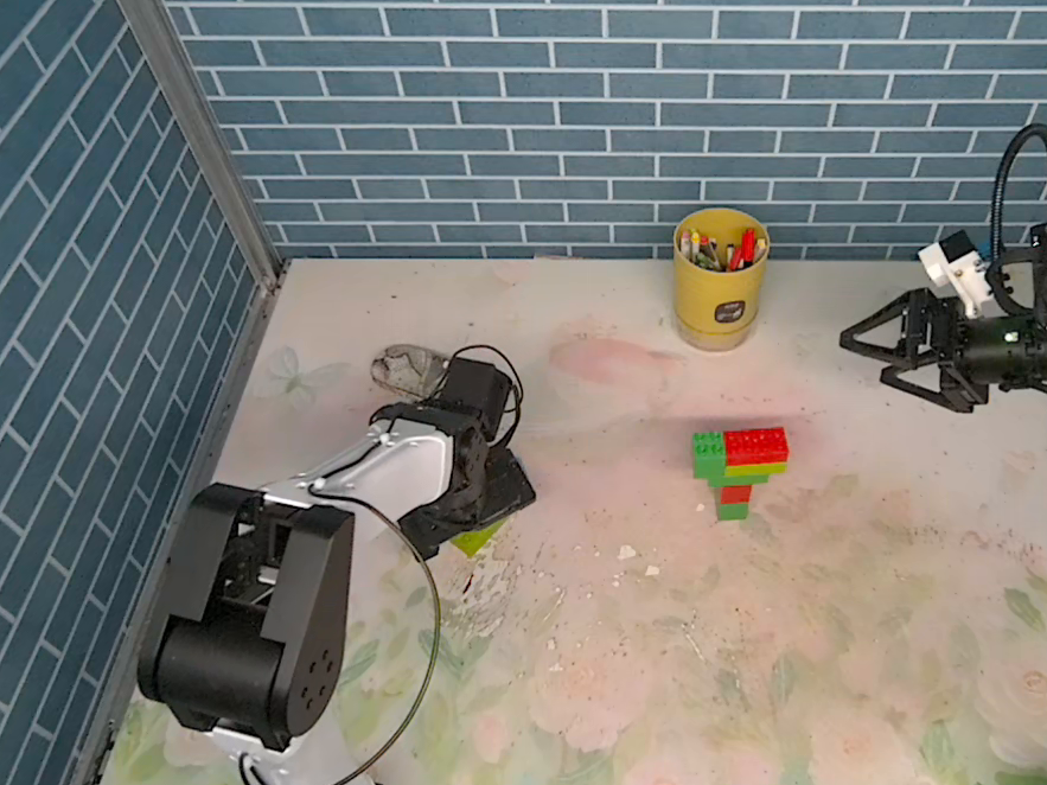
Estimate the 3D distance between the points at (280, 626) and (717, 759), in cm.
49.6
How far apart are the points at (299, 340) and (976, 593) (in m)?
0.880
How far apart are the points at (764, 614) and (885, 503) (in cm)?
19.6
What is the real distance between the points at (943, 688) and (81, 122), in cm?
102.5
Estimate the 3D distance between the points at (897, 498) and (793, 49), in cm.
53.3
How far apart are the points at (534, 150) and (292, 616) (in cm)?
75.3
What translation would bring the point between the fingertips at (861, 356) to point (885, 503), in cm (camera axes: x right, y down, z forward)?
7.2, 17.1, 18.5
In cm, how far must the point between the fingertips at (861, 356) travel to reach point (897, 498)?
27.1
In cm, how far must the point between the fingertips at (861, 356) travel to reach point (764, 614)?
30.5
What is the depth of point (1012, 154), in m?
0.746
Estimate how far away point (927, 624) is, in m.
0.912
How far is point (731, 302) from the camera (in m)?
1.055
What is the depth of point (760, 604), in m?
0.926
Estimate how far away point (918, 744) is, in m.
0.835
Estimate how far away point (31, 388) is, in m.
0.791
